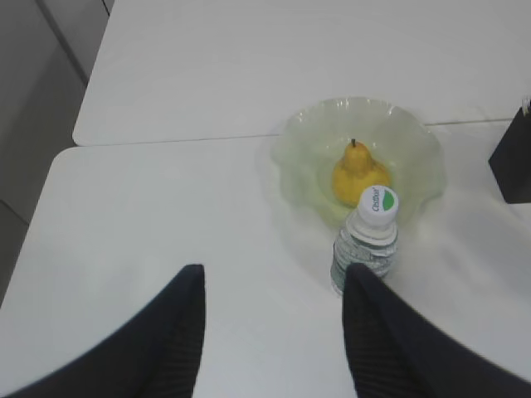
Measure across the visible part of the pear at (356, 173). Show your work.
Actual size ≈ 7.0 cm
Edges: (334, 195), (374, 158)
Size in the image = √((374 - 334)² + (195 - 158)²) = 54 px
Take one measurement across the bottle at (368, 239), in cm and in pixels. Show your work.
Actual size ≈ 5.7 cm
Edges: (336, 236), (395, 243)
Size in the image = √((395 - 336)² + (243 - 236)²) = 59 px
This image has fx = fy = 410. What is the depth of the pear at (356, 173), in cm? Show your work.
Depth = focal length × actual size / size in the image = 410 × 7.0 / 54 = 53.1 cm
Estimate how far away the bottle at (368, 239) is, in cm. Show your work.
Depth = focal length × actual size / size in the image = 410 × 5.7 / 59 = 39.6 cm
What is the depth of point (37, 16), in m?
1.06
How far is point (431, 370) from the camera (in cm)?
6.8
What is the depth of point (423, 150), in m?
0.54
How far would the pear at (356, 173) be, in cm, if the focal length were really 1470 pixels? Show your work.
Depth = focal length × actual size / size in the image = 1470 × 7.0 / 54 = 190.6 cm
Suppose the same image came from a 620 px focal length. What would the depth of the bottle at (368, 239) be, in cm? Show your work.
Depth = focal length × actual size / size in the image = 620 × 5.7 / 59 = 59.9 cm
